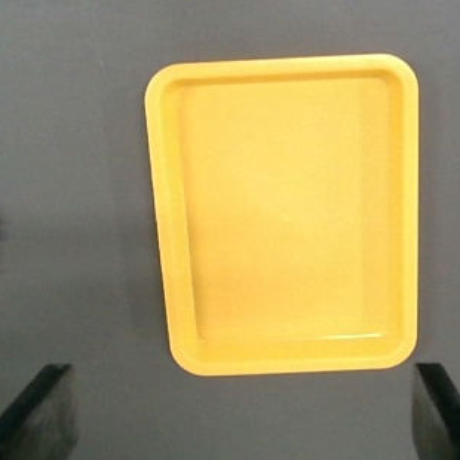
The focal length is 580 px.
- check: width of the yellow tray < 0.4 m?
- Yes.
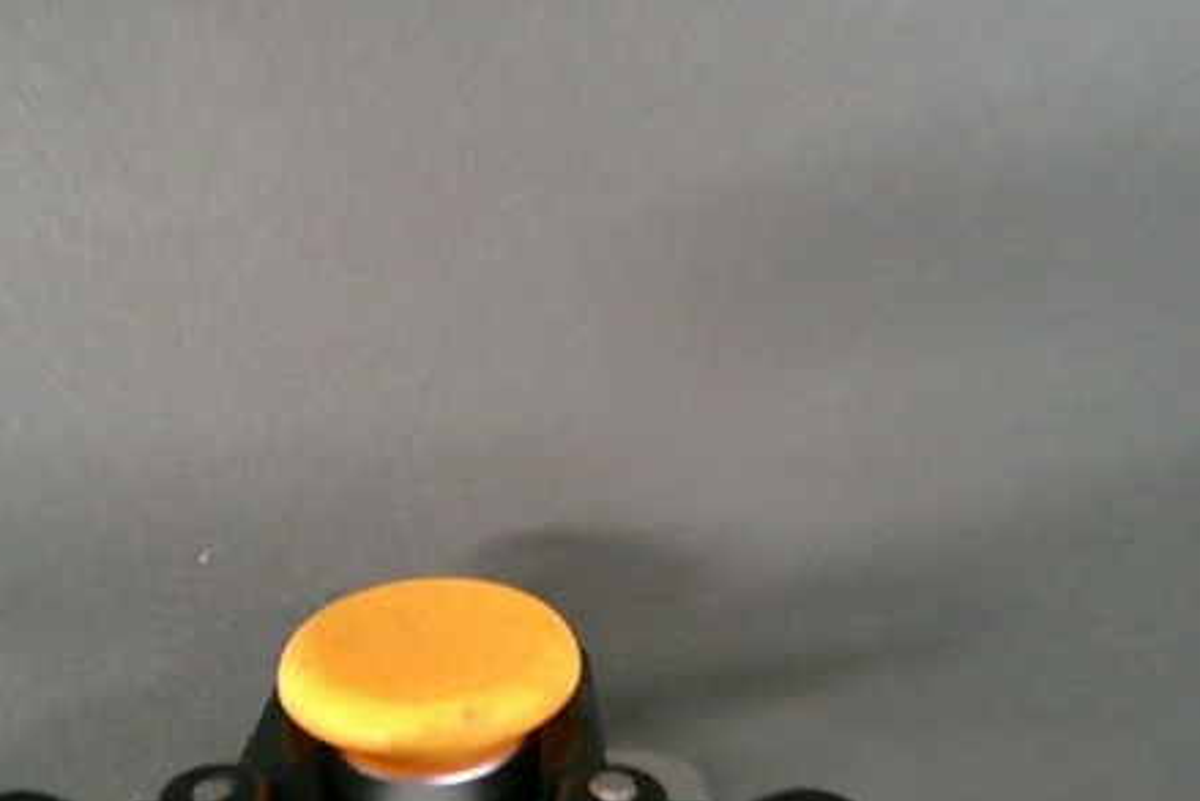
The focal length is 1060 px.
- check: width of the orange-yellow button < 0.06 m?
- Yes.
